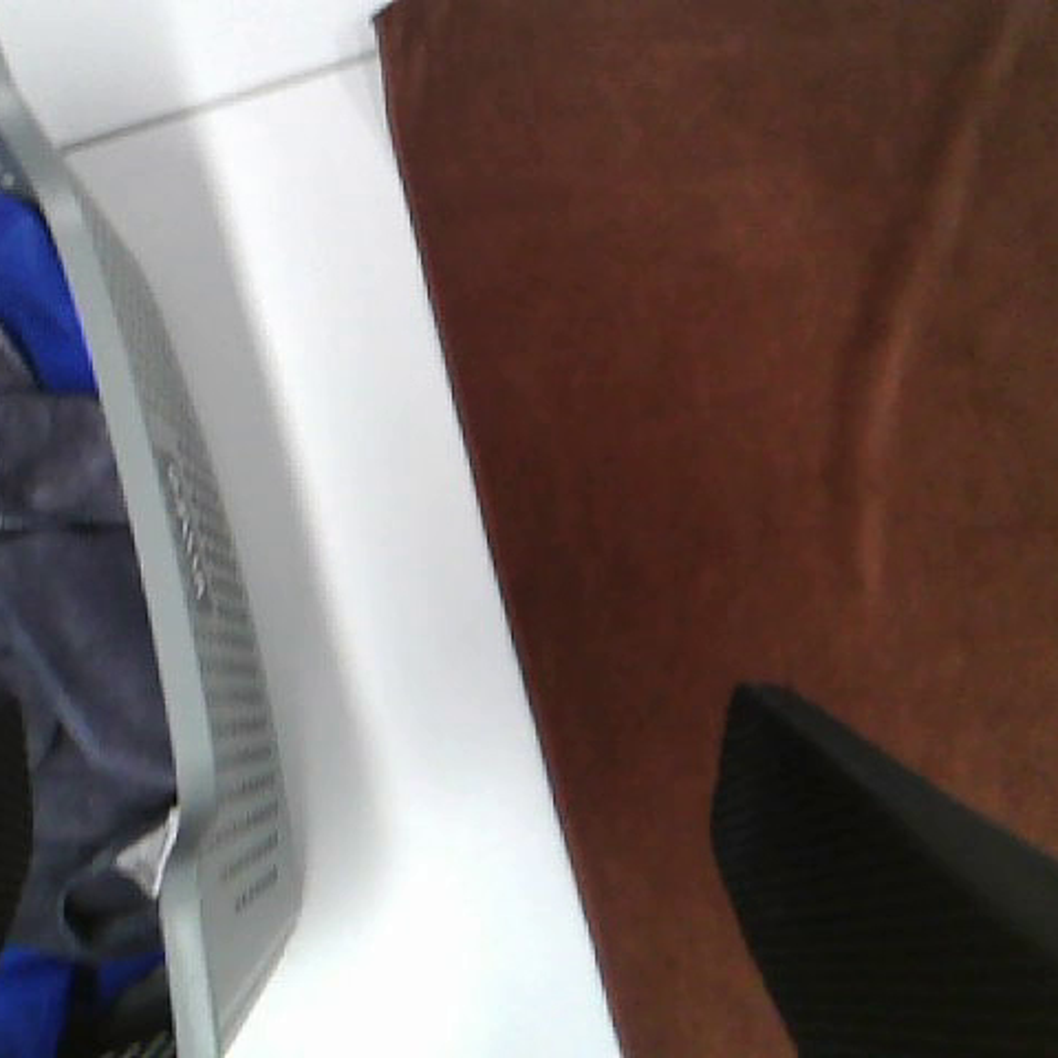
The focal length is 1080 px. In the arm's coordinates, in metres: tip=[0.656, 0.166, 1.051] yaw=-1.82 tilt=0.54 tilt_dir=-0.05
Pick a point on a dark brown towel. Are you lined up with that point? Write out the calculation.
Dark brown towel: at (750, 243)
Going straight down, the gripper lands at: (449, 694)
Offset right in the picture ≈ 0.127 m
Offset up in the picture ≈ 0.189 m
Picture right, in the arm's axes = (cos(yaw), sin(yaw)) = (cos(-1.82), sin(-1.82)) = (-0.247, -0.969)
Picture up, in the arm's axes = (-sin(yaw), cos(yaw)) = (0.969, -0.247)
Move = offset right × picture right + offset up × picture up = 0.127 × (-0.247, -0.969) + 0.189 × (0.969, -0.247) = (0.152, -0.170) m
Target = tip + move = (0.656, 0.166) + (0.152, -0.170) = (0.808, -0.004) m
Distance to move = √(0.152² + (-0.170)²) = 0.228 m
Lined up (within 0.02 m)? 0.228 ≥ 0.02, so no
